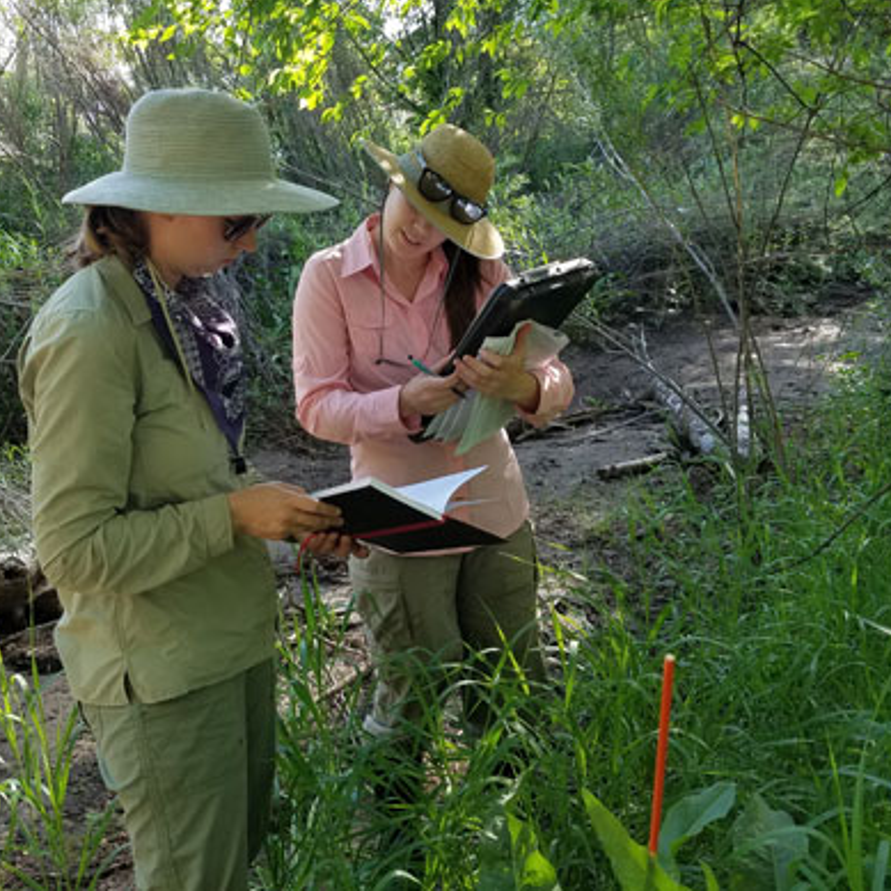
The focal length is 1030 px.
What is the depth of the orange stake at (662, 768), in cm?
118.5
